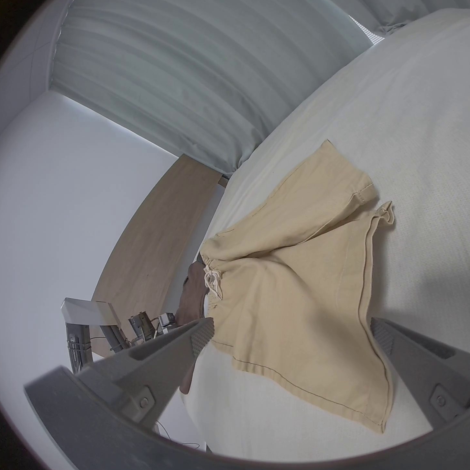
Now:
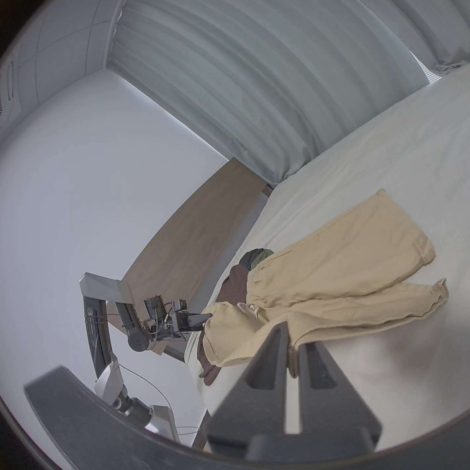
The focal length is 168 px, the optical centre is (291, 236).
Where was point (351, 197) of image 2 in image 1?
[292, 163]
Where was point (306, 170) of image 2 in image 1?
[257, 151]
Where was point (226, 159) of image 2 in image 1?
[175, 157]
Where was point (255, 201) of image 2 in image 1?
[212, 194]
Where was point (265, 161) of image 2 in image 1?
[215, 152]
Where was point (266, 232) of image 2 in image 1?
[222, 220]
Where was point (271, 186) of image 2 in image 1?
[227, 176]
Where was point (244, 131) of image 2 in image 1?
[189, 123]
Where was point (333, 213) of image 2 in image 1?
[275, 184]
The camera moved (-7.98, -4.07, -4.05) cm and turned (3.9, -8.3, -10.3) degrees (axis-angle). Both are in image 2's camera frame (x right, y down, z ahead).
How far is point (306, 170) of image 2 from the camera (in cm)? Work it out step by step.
Match in image 1: (257, 151)
Lens distortion: too large to triangulate
Depth: about 111.4 cm
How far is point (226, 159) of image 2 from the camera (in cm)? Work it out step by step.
Match in image 1: (175, 157)
Lens distortion: too large to triangulate
Depth: about 138.7 cm
